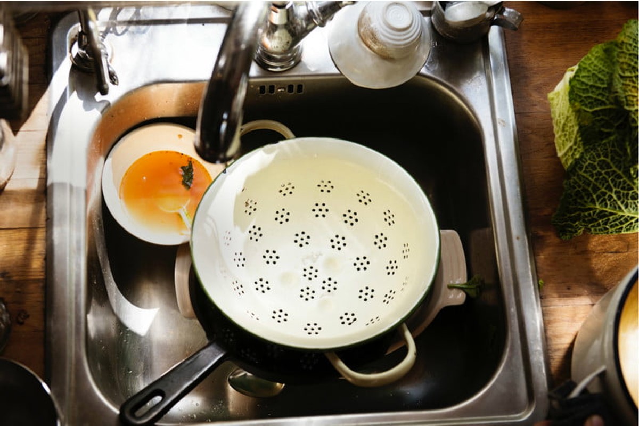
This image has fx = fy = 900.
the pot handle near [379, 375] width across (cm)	8.0
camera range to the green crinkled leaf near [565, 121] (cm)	96.4
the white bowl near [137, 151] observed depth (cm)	105.1
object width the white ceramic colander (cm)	27.7
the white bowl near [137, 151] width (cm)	13.3
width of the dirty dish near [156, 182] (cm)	13.9
